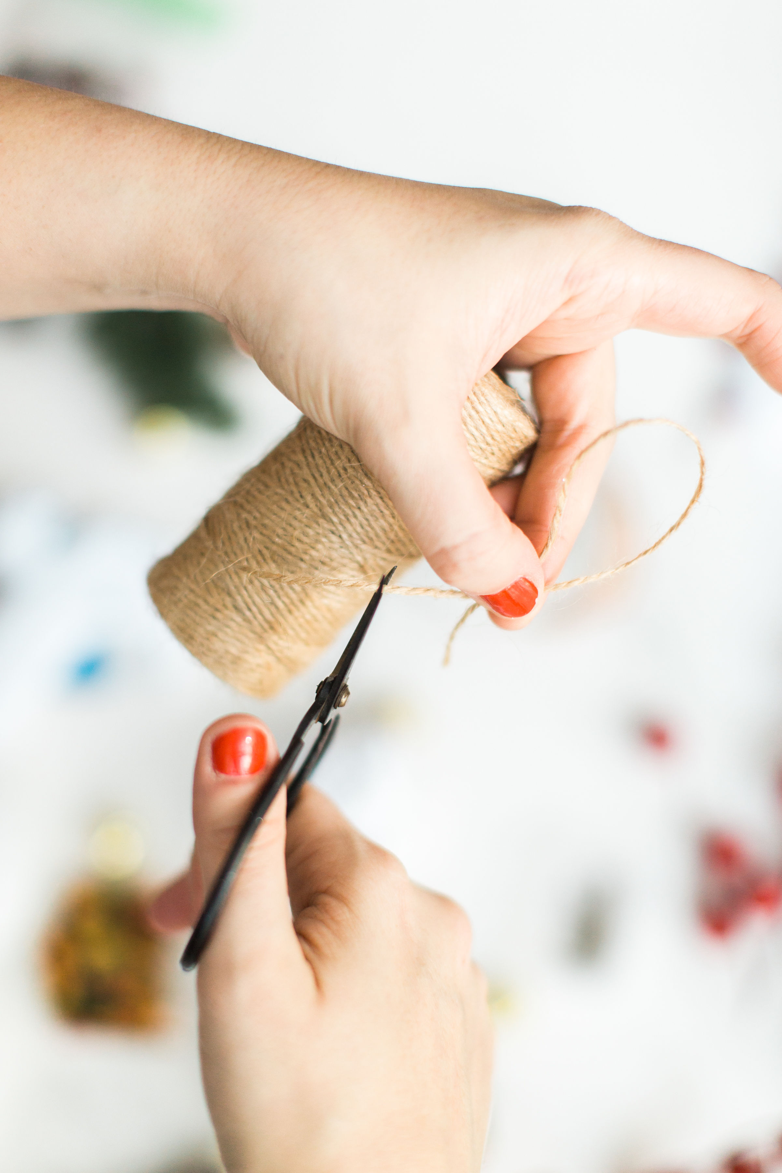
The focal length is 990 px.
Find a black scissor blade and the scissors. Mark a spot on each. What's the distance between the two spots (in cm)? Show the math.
Black scissor blade: at (353, 647), depth ≈ 27.6 cm
Scissors: at (282, 771), depth ≈ 25.7 cm
Difference across the image ≈ 3.6 cm
Depth difference = 27.6 − 25.7 = 1.9 cm
Total distance = √(difference across the image² + depth difference²) = √(3.6² + 1.9²) = 4.1 cm
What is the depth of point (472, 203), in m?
0.29
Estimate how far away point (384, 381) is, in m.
0.28
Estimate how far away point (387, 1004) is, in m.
0.28
